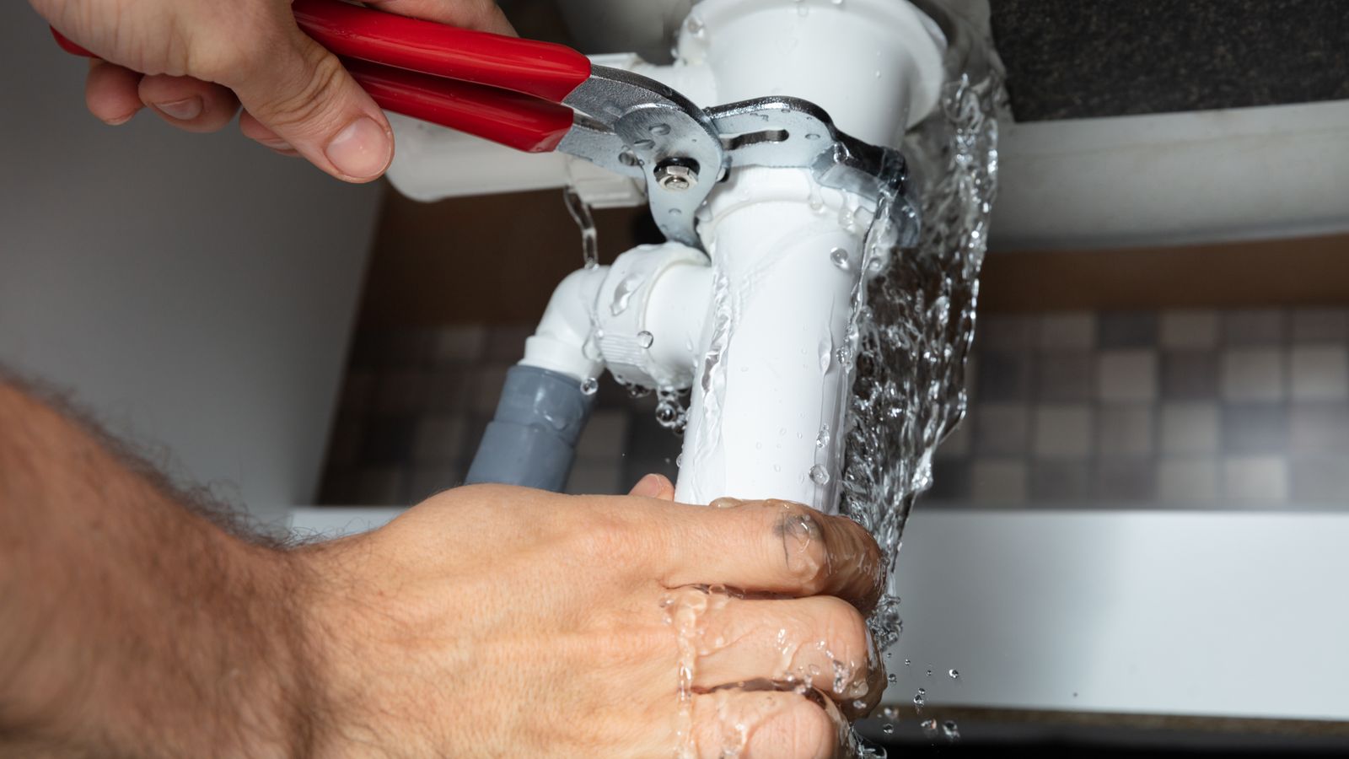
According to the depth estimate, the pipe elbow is 470 mm from the camera.
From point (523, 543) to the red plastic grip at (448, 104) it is 122 mm.
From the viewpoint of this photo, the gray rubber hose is 467 mm away.
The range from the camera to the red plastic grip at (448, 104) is 430 mm.
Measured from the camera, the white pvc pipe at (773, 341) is 400 mm away.
